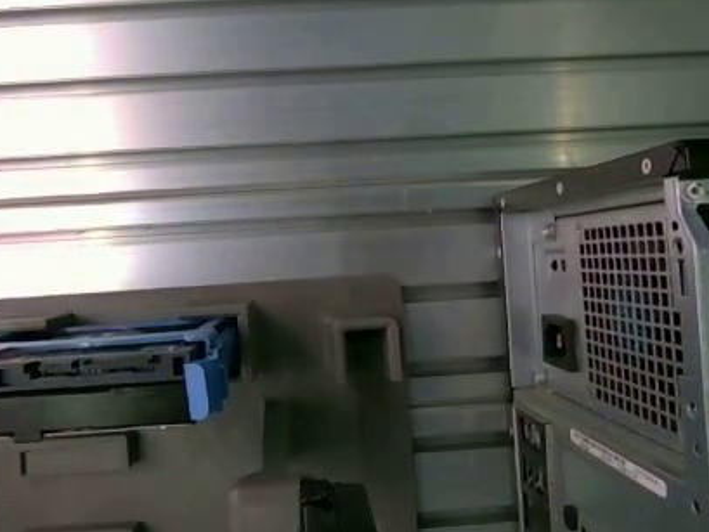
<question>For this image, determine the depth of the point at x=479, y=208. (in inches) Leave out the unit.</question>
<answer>14.7</answer>
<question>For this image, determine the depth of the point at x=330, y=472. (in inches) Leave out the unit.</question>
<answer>14.1</answer>
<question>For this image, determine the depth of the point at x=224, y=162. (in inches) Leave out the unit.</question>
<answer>14.1</answer>
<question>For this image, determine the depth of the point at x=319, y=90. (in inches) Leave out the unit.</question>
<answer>14.3</answer>
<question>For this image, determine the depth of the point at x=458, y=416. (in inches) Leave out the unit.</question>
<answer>14.6</answer>
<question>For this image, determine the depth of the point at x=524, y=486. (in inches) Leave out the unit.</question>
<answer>14.1</answer>
